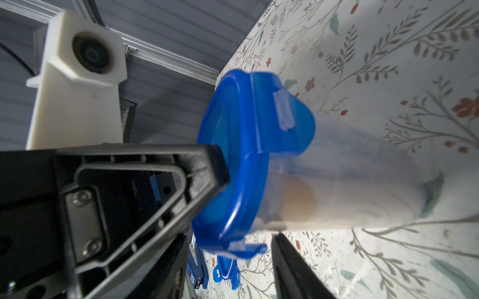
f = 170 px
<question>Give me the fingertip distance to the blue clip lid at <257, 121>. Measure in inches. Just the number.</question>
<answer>3</answer>
